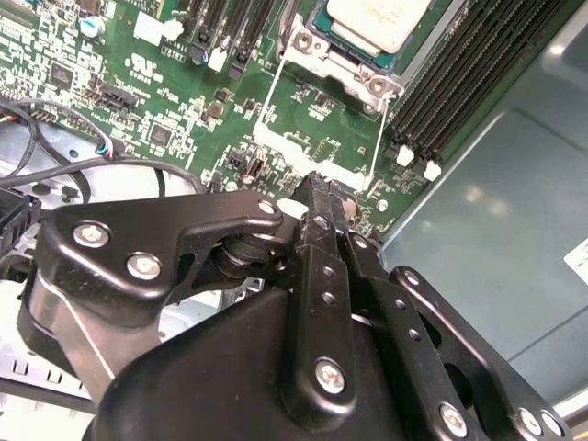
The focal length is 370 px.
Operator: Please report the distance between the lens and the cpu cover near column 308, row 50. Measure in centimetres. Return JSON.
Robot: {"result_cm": 18.6}
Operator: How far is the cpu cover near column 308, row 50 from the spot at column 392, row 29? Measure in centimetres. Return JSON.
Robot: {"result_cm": 4.3}
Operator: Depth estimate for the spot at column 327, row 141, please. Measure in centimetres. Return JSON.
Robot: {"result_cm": 22.0}
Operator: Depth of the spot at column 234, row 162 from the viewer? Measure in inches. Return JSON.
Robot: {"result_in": 8.9}
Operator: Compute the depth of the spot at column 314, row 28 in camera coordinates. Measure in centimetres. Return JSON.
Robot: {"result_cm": 18.1}
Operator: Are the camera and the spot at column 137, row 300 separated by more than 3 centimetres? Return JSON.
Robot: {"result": true}
